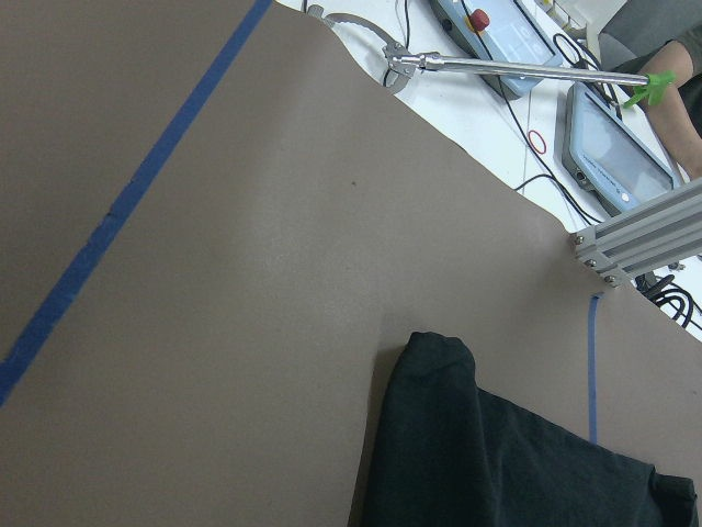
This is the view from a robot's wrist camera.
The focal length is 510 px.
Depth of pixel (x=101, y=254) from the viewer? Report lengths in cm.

around 25.6 centimeters

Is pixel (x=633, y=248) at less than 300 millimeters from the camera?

no

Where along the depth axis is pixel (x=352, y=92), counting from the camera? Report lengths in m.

around 0.413 meters

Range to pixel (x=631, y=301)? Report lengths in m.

around 0.548 meters

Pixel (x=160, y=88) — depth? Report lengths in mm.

around 311 millimeters

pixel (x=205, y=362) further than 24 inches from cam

no

